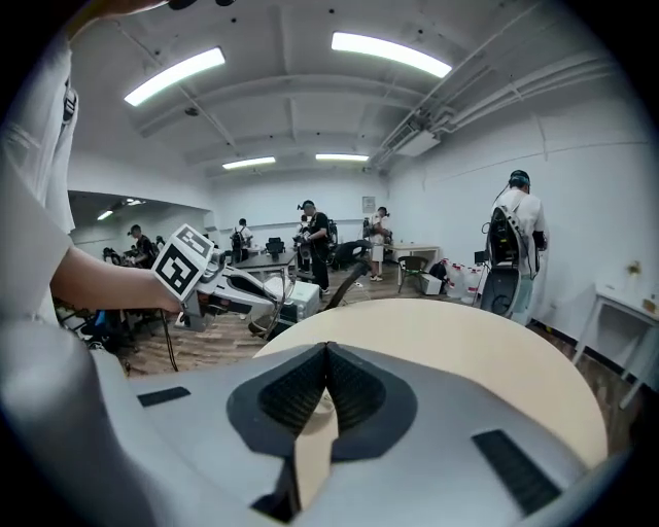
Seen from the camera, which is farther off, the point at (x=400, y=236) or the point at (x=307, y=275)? The point at (x=400, y=236)
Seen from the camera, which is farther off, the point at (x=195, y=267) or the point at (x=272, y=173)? The point at (x=272, y=173)
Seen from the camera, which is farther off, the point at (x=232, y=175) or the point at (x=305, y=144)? The point at (x=232, y=175)
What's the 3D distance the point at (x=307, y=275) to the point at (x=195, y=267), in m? Approx. 1.18 m
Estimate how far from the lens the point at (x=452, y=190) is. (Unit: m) Approx. 2.24 m
